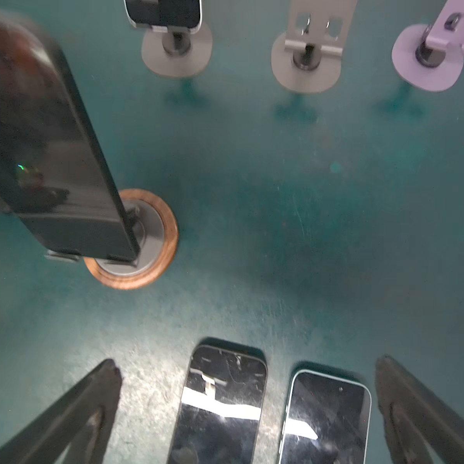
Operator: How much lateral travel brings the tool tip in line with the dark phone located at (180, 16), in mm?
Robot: My estimate is 60 millimetres to the left.
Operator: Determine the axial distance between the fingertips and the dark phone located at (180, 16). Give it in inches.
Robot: About 9.4 inches, forward only.
